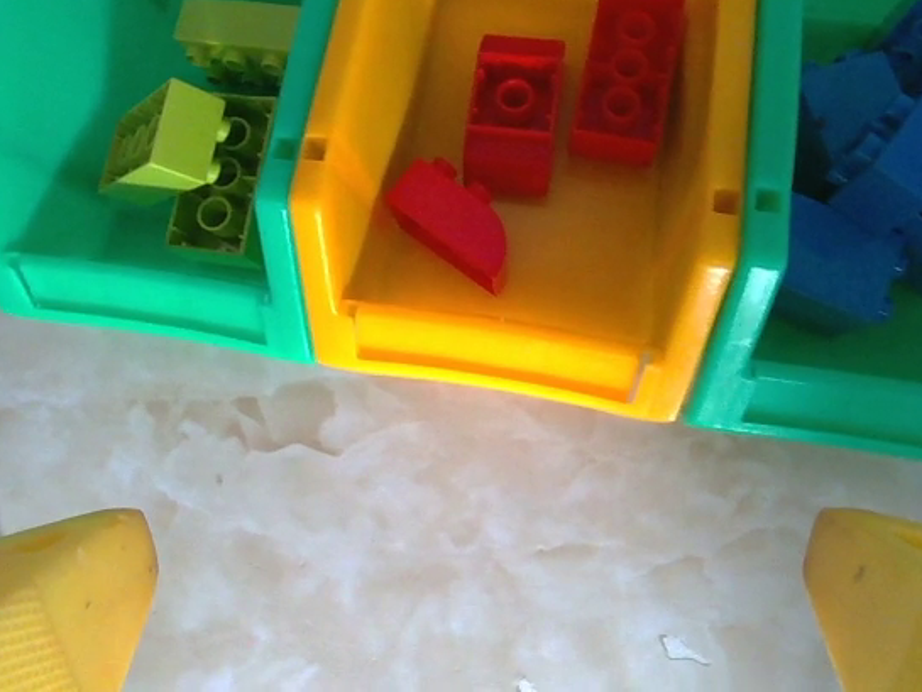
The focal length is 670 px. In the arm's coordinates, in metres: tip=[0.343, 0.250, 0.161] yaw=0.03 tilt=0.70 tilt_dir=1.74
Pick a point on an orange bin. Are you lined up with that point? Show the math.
Orange bin: pixel (494, 359)
Going straight down, the gripper lands at: (528, 492)
Gap right in the image: about -0.008 m
Gap up in the image: about 0.042 m
Image right, in the arm's axes = (cos(yaw), sin(yaw)) = (cos(0.03), sin(0.03)) = (1.000, 0.030)
Image up, in the arm's axes = (-sin(yaw), cos(yaw)) = (-0.030, 1.000)
Move = gap right * image right + gap up * image up = -0.008 * (1.000, 0.030) + 0.042 * (-0.030, 1.000) = (-0.009, 0.042) m
Target = tip + move = (0.343, 0.250) + (-0.009, 0.042) = (0.334, 0.292) m
Length of the move = sqrt((-0.009)^2 + 0.042^2) = 0.043 m
Lined up (within 0.02 m)? 0.043 >= 0.02, so no
